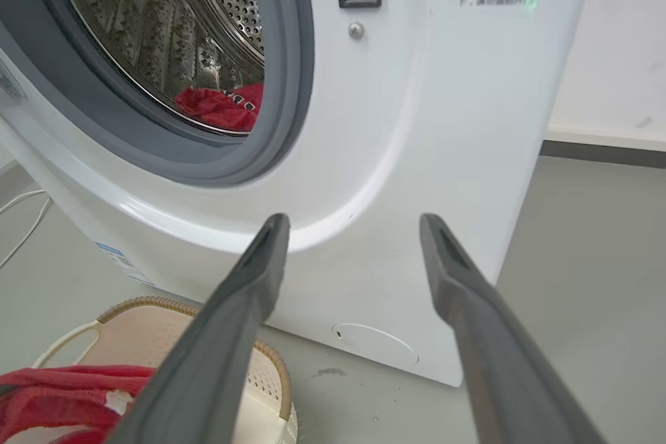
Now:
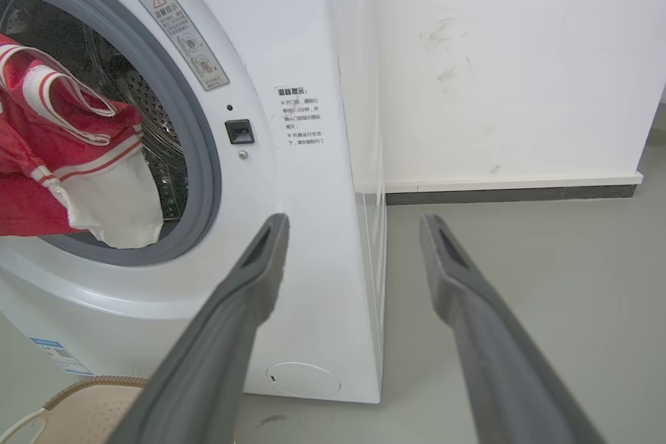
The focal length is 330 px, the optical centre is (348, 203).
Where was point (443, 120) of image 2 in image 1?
[591, 46]
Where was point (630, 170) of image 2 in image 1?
out of view
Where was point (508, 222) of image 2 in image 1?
[645, 193]
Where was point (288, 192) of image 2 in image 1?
[427, 103]
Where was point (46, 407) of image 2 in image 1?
[100, 320]
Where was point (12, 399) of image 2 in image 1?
[81, 294]
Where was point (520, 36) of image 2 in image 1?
out of view
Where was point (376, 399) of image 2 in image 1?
[456, 382]
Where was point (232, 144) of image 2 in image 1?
[341, 8]
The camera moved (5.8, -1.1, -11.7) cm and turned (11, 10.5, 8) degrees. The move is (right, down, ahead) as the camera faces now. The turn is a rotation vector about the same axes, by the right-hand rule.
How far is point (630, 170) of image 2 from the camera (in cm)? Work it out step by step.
Match in image 1: out of view, so can't triangulate
Depth ≈ 84.9 cm
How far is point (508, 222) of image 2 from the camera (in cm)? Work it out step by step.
Match in image 1: (645, 193)
Lens distortion: too large to triangulate
Depth ≈ 88.4 cm
